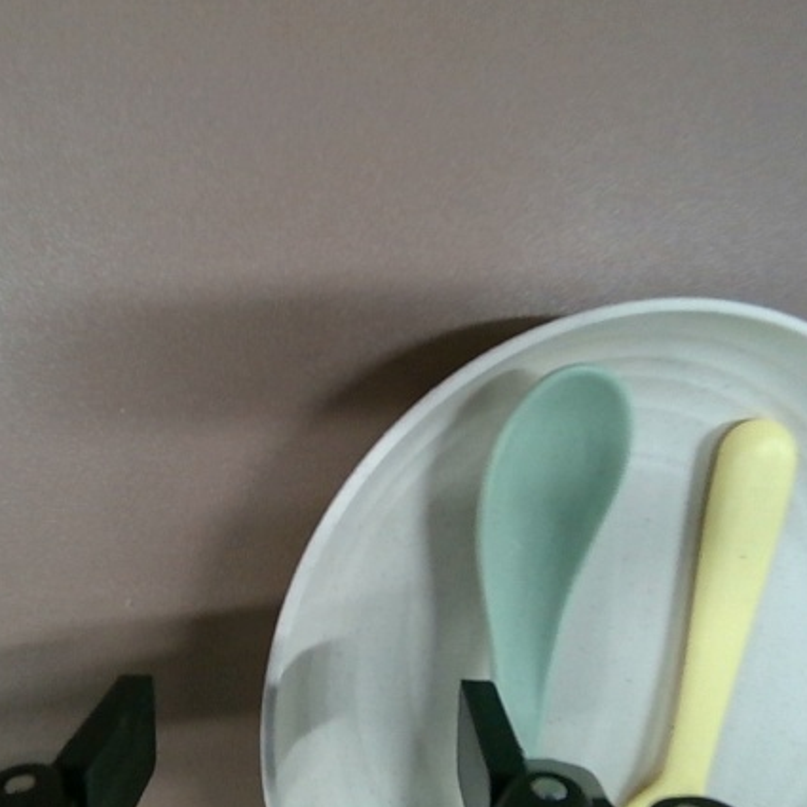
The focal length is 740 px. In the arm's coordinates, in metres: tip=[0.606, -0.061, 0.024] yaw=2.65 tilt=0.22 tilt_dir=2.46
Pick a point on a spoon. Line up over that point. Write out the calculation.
Spoon: pixel (545, 519)
Where the gripper would land: (296, 708)
Error right in the picture ≈ 0.061 m
Error up in the picture ≈ 0.045 m
Picture right, in the arm's axes = (cos(yaw), sin(yaw)) = (cos(2.65), sin(2.65)) = (-0.882, 0.472)
Picture up, in the arm's axes = (-sin(yaw), cos(yaw)) = (-0.472, -0.882)
Move = error right × picture right + error up × picture up = 0.061 × (-0.882, 0.472) + 0.045 × (-0.472, -0.882) = (-0.075, -0.011) m
New position = tip + move = (0.606, -0.061) + (-0.075, -0.011) = (0.531, -0.072) m
Length of the move = √((-0.075)² + (-0.011)²) = 0.076 m
Lined up already (within 0.02 m)? 0.076 ≥ 0.02, so no
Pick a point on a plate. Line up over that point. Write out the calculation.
Plate: pixel (365, 644)
Where the gripper would land: (296, 708)
Error right in the picture ≈ 0.018 m
Error up in the picture ≈ 0.012 m
Picture right, in the arm's axes = (cos(yaw), sin(yaw)) = (cos(2.65), sin(2.65)) = (-0.882, 0.472)
Picture up, in the arm's axes = (-sin(yaw), cos(yaw)) = (-0.472, -0.882)
Move = error right × picture right + error up × picture up = 0.018 × (-0.882, 0.472) + 0.012 × (-0.472, -0.882) = (-0.022, -0.002) m
New position = tip + move = (0.606, -0.061) + (-0.022, -0.002) = (0.584, -0.063) m
Length of the move = √((-0.022)² + (-0.002)²) = 0.022 m
Lined up already (within 0.02 m)? 0.022 ≥ 0.02, so no
